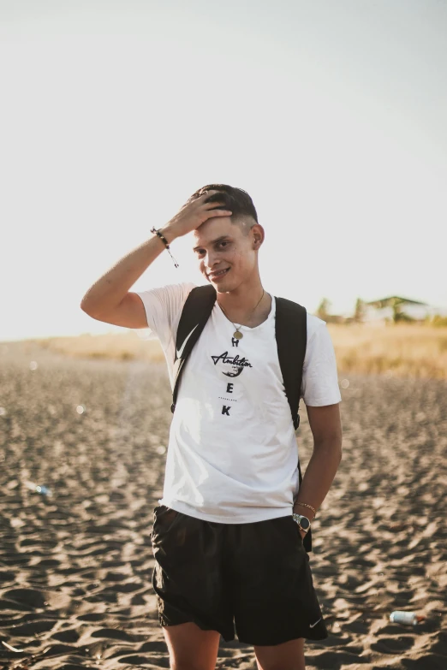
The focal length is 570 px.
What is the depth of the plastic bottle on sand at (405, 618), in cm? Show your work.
Endpoints: (389, 616), (425, 619)
True span ≈ 30.5 cm
Apparent span = √((425 − 389)² + (619 − 616)²) = 36 px
Depth = focal length × true span ÷ apparent span = 570 × 30.5 ÷ 36 = 482.9 cm
